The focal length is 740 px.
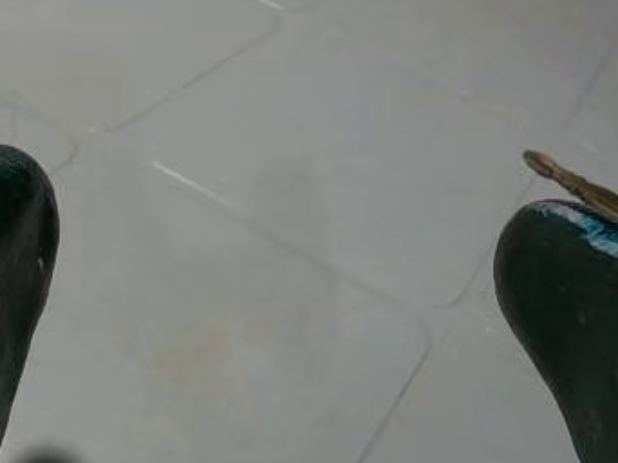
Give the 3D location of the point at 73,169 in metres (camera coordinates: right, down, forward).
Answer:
(-0.066, -0.017, 0.199)

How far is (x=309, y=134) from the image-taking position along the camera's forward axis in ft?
0.78

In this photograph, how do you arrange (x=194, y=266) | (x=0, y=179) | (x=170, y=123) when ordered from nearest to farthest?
(x=0, y=179) < (x=194, y=266) < (x=170, y=123)

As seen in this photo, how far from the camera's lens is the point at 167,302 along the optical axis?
17.8 cm

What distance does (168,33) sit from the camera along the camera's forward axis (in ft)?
0.84

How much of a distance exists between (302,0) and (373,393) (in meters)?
0.18

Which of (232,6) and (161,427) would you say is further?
(232,6)

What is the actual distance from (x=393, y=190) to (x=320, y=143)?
1.08 inches

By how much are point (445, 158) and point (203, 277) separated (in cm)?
10.2

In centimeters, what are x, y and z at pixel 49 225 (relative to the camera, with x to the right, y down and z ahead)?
(-3.5, -0.1, 9.6)

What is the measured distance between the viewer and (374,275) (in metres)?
0.20

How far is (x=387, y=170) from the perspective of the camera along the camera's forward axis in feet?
0.78

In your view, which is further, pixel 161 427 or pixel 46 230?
pixel 161 427

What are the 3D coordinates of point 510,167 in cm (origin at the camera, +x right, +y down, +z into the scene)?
(6.8, -2.2, 25.5)

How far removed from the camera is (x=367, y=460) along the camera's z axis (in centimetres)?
16.7

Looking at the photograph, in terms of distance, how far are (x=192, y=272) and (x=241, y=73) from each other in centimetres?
9.2

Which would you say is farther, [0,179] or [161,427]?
[161,427]

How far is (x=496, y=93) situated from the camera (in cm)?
28.6

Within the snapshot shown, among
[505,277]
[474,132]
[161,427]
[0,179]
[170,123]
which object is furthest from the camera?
[474,132]

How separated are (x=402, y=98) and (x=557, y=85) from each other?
7.5 centimetres

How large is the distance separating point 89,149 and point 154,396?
8.1 centimetres

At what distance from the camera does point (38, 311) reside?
0.312ft

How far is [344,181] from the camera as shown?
227mm
